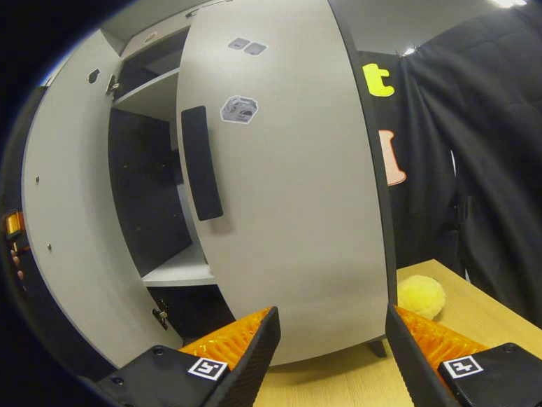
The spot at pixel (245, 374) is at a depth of 0.070 metres.
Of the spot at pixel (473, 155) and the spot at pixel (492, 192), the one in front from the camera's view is the spot at pixel (492, 192).
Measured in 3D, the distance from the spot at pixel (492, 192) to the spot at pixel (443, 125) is 0.479 metres.
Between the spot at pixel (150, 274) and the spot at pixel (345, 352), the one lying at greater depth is the spot at pixel (150, 274).
